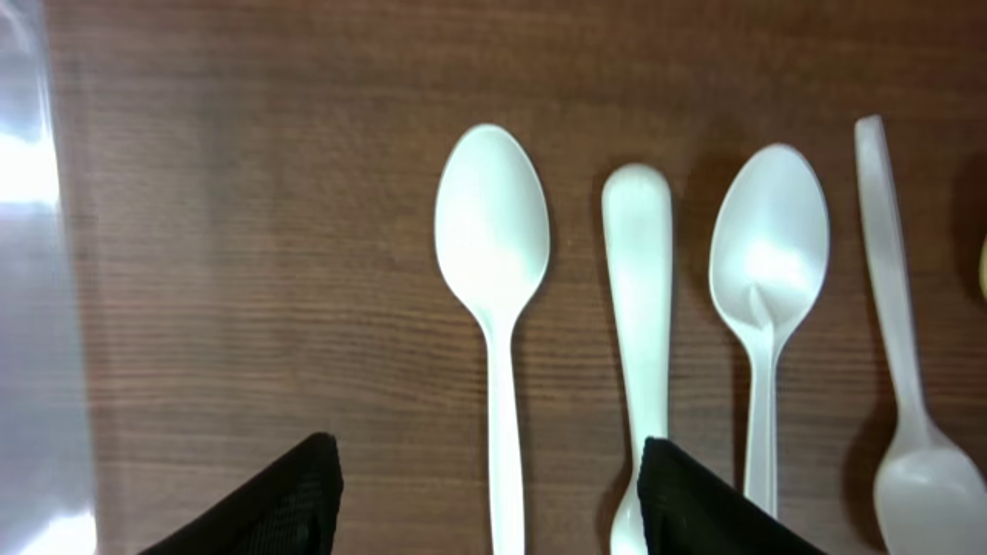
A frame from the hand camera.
[request] I'm trying to aim at the utensil @ <930, 491> — tell me the sideways and up/down shift.
a: 14.7 centimeters to the left; 6.3 centimeters down b: 14.7 centimeters to the right; 6.3 centimeters up c: 14.7 centimeters to the left; 6.3 centimeters up d: 14.7 centimeters to the right; 6.3 centimeters down
[reply] d: 14.7 centimeters to the right; 6.3 centimeters down
[request] The utensil @ <930, 491> — how far ahead of the fingertips along the approach axis?
a: 1.0 centimeters b: 5.0 centimeters c: 2.3 centimeters
[reply] b: 5.0 centimeters
